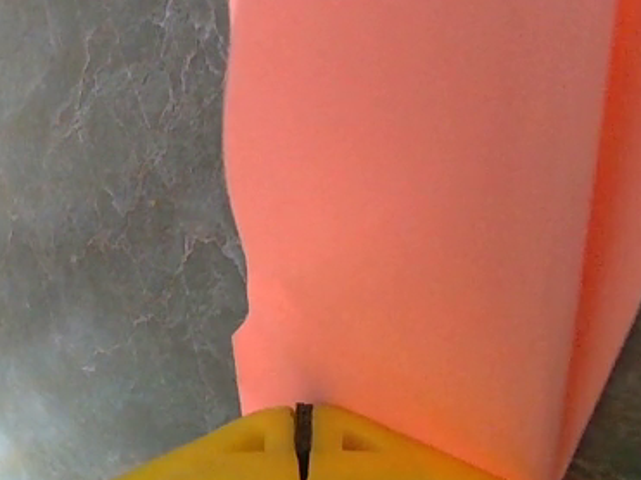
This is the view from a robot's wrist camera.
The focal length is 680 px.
[request] Of the two, point column 7, row 268 and the paper at column 443, row 126, which is closest to the camera? Use a full sentence.
[reply] When point column 7, row 268 and the paper at column 443, row 126 are compared by distance to the camera, the closer is the paper at column 443, row 126.
[request] Any idea how far point column 68, row 190 is from point column 491, row 132? Use a full sentence.
[reply] The segment joining point column 68, row 190 and point column 491, row 132 has a length of 140 millimeters.
[request] distance from camera to point column 204, row 252? Use a full sentence.
[reply] The photo places point column 204, row 252 at a depth of 123 millimeters.
